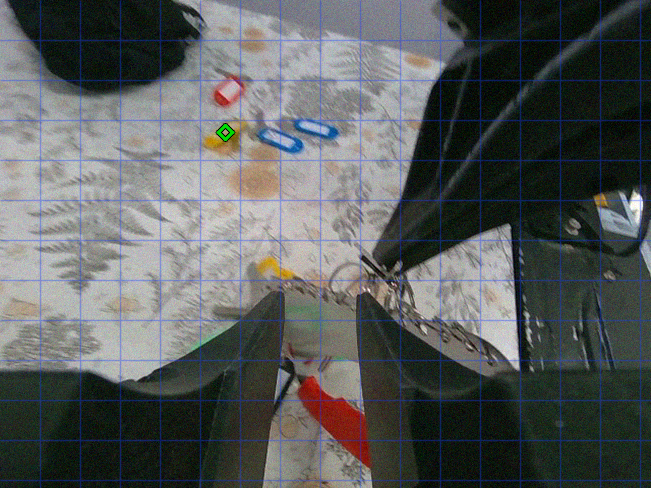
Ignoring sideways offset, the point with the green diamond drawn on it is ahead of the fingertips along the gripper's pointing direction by 24.3 centimeters.
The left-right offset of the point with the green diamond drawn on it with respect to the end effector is 9.3 centimeters to the left.
